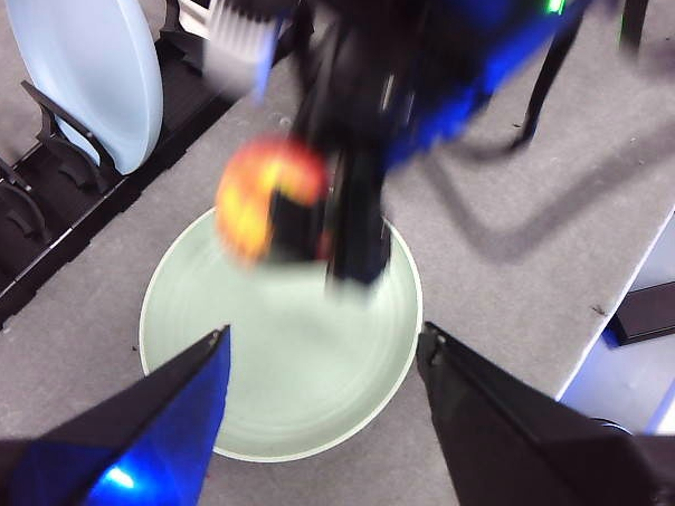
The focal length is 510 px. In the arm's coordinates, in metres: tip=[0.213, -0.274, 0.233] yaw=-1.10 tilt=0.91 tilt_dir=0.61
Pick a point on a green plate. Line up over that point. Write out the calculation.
Green plate: pixel (284, 383)
Spot straight below the gripper: (389, 457)
Error right in the image ≈ -0.068 m
Error up in the image ≈ 0.048 m
Image right, in the arm's axes = (cos(yaw), sin(yaw)) = (cos(-1.10), sin(-1.10)) = (0.454, -0.891)
Image up, in the arm's axes = (-sin(yaw), cos(yaw)) = (0.891, 0.454)
Move = error right * image right + error up * image up = -0.068 * (0.454, -0.891) + 0.048 * (0.891, 0.454) = (0.012, 0.082) m
Target = tip + move = (0.213, -0.274) + (0.012, 0.082) = (0.225, -0.192) m
Length of the move = sqrt(0.012^2 + 0.082^2) = 0.083 m
Lined up before the move (within 0.02 m)? 0.083 >= 0.02, so no
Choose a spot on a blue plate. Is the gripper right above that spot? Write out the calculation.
Blue plate: pixel (83, 59)
Spot straight below the gripper: (389, 457)
Error right in the image ≈ -0.225 m
Error up in the image ≈ 0.299 m
Image right, in the arm's axes = (cos(yaw), sin(yaw)) = (cos(-1.10), sin(-1.10)) = (0.454, -0.891)
Image up, in the arm's axes = (-sin(yaw), cos(yaw)) = (0.891, 0.454)
Move = error right * image right + error up * image up = -0.225 * (0.454, -0.891) + 0.299 * (0.891, 0.454) = (0.164, 0.336) m
Target = tip + move = (0.213, -0.274) + (0.164, 0.336) = (0.377, 0.062) m
Length of the move = sqrt(0.164^2 + 0.336^2) = 0.374 m
Lined up (within 0.02 m)? 0.374 >= 0.02, so no
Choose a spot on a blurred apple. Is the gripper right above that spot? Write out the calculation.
Blurred apple: pixel (262, 193)
Spot straight below the gripper: (389, 457)
Error right in the image ≈ -0.035 m
Error up in the image ≈ 0.082 m
Image right, in the arm's axes = (cos(yaw), sin(yaw)) = (cos(-1.10), sin(-1.10)) = (0.454, -0.891)
Image up, in the arm's axes = (-sin(yaw), cos(yaw)) = (0.891, 0.454)
Move = error right * image right + error up * image up = -0.035 * (0.454, -0.891) + 0.082 * (0.891, 0.454) = (0.057, 0.068) m
Target = tip + move = (0.213, -0.274) + (0.057, 0.068) = (0.270, -0.206) m
Length of the move = sqrt(0.057^2 + 0.068^2) = 0.089 m
Lined up (within 0.02 m)? 0.089 >= 0.02, so no
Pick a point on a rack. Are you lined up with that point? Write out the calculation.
Rack: pixel (27, 227)
Spot straight below the gripper: (389, 457)
Error right in the image ≈ -0.293 m
Error up in the image ≈ 0.187 m
Image right, in the arm's axes = (cos(yaw), sin(yaw)) = (cos(-1.10), sin(-1.10)) = (0.454, -0.891)
Image up, in the arm's axes = (-sin(yaw), cos(yaw)) = (0.891, 0.454)
Move = error right * image right + error up * image up = -0.293 * (0.454, -0.891) + 0.187 * (0.891, 0.454) = (0.034, 0.346) m
Target = tip + move = (0.213, -0.274) + (0.034, 0.346) = (0.247, 0.072) m
Length of the move = sqrt(0.034^2 + 0.346^2) = 0.348 m
Lined up (within 0.02 m)? 0.348 >= 0.02, so no
